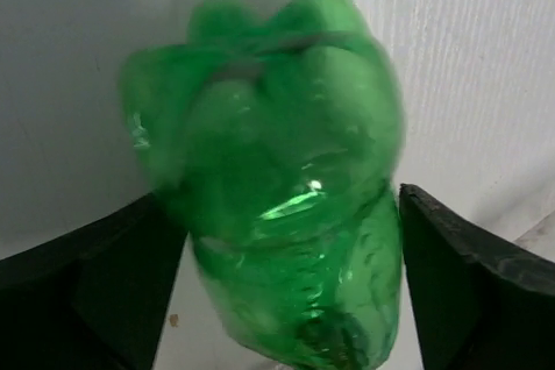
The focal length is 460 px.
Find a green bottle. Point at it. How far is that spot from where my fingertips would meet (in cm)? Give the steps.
Where the fingertips would meet: pixel (290, 193), depth ~ 14.9 cm
Green bottle: pixel (264, 125), depth ~ 9.7 cm
Forward = object depth - fingertip depth = 9.7 - 14.9 = -5.2 cm
Right of the fingertips ~ -0.3 cm
Down from the fingertips ~ -2.0 cm
Total distance = sqrt(forward**2 + right**2 + down**2) = sqrt((-5.2)**2 + (-0.3)**2 + (-2.0)**2) = 5.6 cm
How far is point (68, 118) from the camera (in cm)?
12.9
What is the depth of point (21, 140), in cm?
12.8
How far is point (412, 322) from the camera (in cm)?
22.1
